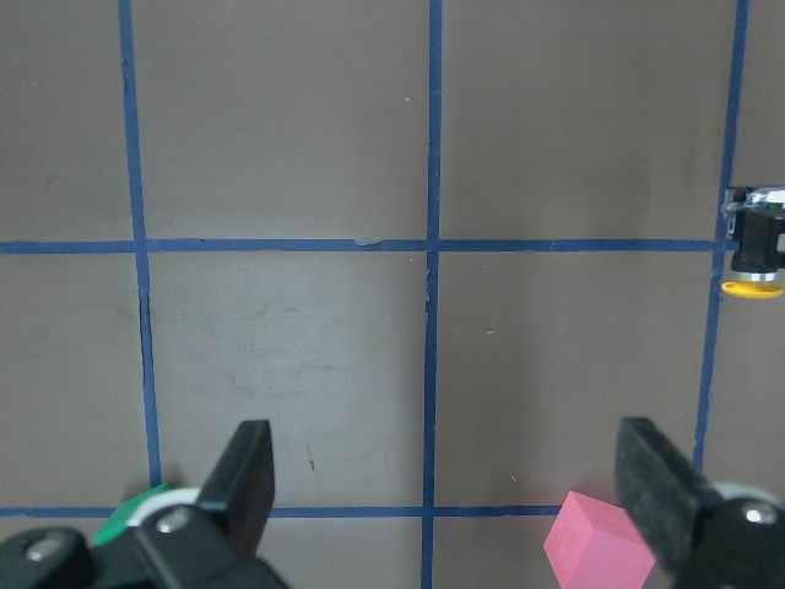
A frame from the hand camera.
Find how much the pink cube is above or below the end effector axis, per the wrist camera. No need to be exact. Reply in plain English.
For the arm to point straight at the pink cube, its up/down shift in the gripper's own frame is 218 mm down.
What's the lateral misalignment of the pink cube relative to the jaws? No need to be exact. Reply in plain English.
The horizontal offset in the image from the tool tip to the pink cube is 134 mm right.
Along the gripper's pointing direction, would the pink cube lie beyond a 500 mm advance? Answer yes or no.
no
